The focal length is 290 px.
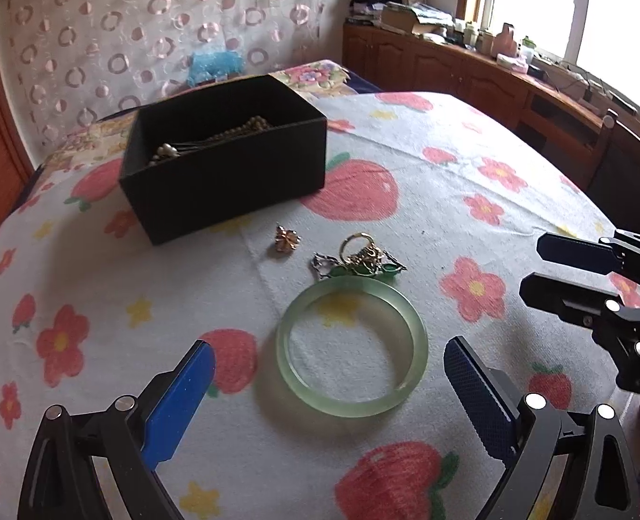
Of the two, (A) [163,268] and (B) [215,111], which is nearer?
(A) [163,268]

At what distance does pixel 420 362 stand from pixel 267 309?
3.16 inches

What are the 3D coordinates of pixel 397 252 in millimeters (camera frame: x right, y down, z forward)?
(46, -4, 170)

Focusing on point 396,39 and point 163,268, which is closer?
point 163,268

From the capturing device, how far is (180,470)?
0.303 ft

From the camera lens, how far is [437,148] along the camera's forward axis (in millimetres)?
253

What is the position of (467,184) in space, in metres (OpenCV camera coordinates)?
(0.124, -0.065, 0.218)

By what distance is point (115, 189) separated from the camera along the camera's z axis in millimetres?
215

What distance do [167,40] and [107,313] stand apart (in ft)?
6.610

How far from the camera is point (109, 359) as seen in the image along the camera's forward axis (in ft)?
0.401

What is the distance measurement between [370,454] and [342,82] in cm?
133.8

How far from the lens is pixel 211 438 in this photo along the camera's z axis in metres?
0.104

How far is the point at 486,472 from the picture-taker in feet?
0.295

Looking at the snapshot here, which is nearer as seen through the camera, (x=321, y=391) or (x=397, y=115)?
(x=321, y=391)

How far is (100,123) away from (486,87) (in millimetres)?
1775

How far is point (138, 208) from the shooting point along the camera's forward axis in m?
0.144

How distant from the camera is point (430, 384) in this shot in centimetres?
12.0

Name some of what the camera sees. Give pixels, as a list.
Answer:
- green bangle (351, 347)
